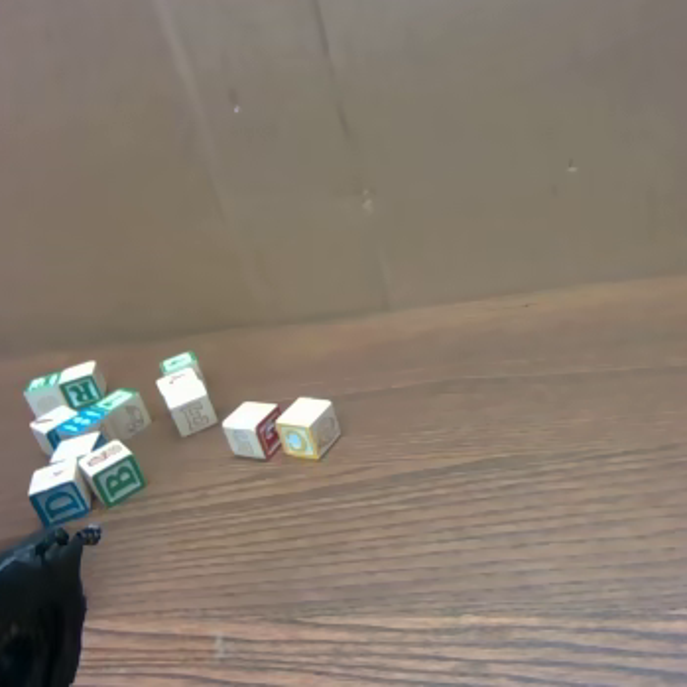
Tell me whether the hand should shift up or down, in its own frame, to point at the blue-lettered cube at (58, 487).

Shift down.

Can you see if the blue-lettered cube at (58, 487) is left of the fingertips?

yes

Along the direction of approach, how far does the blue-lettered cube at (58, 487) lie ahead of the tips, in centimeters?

27.2 cm from the fingertips.

